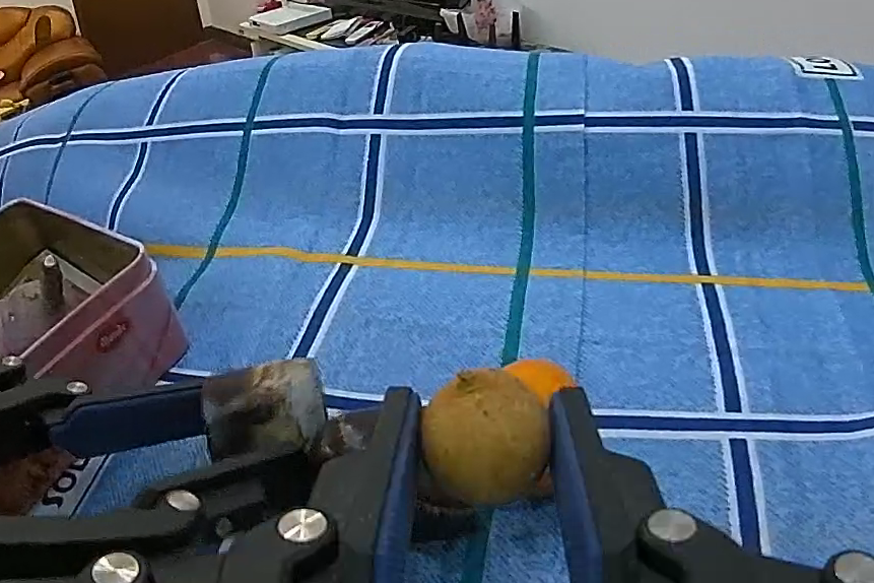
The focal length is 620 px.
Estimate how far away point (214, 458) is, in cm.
16.0
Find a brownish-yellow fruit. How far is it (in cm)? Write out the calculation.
Location: (485, 429)
Edge pixels: (485, 369), (485, 505)
Apparent size = 505 − 369 = 136 px
Real size ≈ 2.5 cm
Depth = focal length × real size ÷ apparent size = 620 × 2.5 ÷ 136 = 11.4 cm
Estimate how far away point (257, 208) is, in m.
0.309
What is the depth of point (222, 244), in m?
0.296
